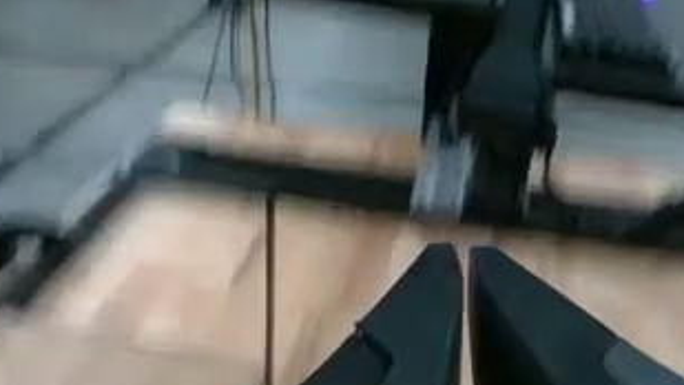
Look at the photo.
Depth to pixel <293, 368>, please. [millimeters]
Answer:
Approximately 556 mm
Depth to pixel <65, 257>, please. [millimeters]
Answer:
Approximately 651 mm
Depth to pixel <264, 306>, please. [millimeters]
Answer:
Approximately 616 mm
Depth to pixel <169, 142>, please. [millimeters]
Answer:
Approximately 834 mm
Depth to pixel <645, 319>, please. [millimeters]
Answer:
Approximately 607 mm
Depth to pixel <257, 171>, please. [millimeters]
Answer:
Approximately 778 mm
